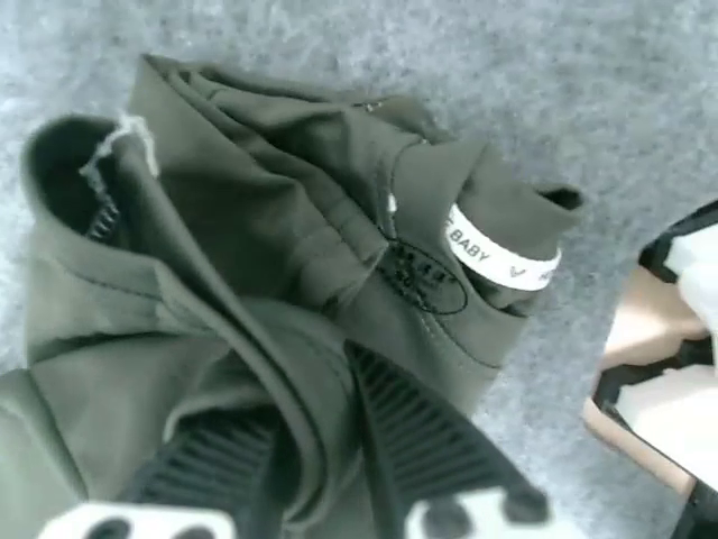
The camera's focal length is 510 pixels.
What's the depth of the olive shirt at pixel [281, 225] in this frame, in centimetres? Seen from the camera, the olive shirt at pixel [281, 225] lies at a depth of 14.7 centimetres.
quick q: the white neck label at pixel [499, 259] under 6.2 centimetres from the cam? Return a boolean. False
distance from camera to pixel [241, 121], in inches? From where the picture was taken, pixel [241, 121] is about 5.5 inches away.
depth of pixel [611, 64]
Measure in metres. The distance between the lens and pixel [611, 64] is 0.145 metres.
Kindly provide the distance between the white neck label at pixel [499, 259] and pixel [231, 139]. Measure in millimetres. From the white neck label at pixel [499, 259] to pixel [231, 139] it is 80 millimetres.
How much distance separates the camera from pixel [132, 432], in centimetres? From the lens, pixel [132, 432] is about 12.7 centimetres away.
